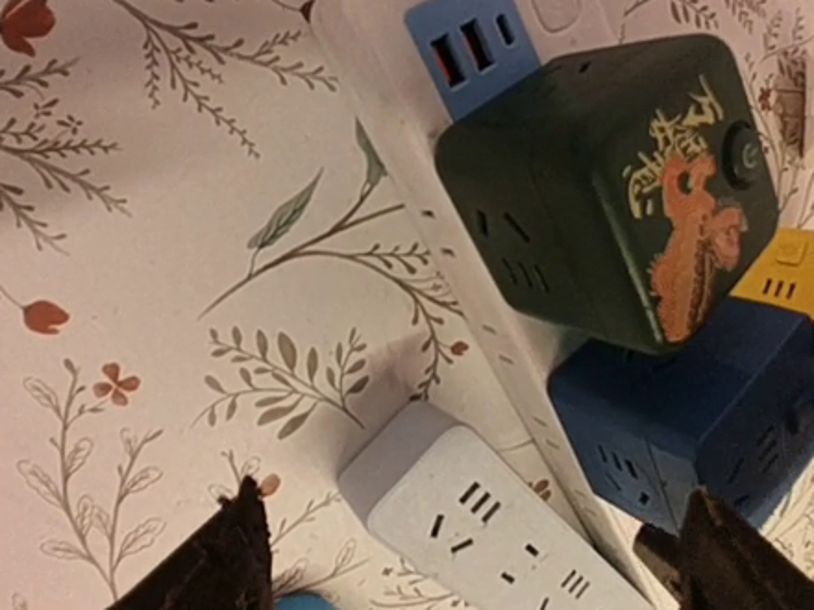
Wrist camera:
[request] If I'm facing the camera, should I look to my right or left of the white power strip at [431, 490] to find the plug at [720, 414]?
[reply] Left
[request] With pixel x increasing to the right, is the plug's x-coordinate minus the image centre's x negative or positive?
[reply] Positive
